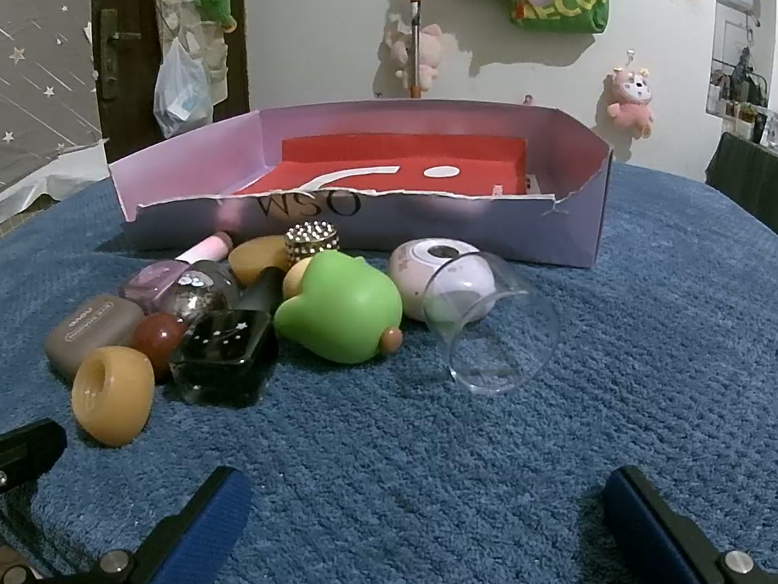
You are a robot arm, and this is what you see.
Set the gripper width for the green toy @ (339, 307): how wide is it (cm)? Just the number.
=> 3.6
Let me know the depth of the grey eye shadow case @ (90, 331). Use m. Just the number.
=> 0.147
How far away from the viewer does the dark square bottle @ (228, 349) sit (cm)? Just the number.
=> 13.5
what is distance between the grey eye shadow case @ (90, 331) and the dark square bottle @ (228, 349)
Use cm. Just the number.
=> 8.4
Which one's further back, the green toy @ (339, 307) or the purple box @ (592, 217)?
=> purple box
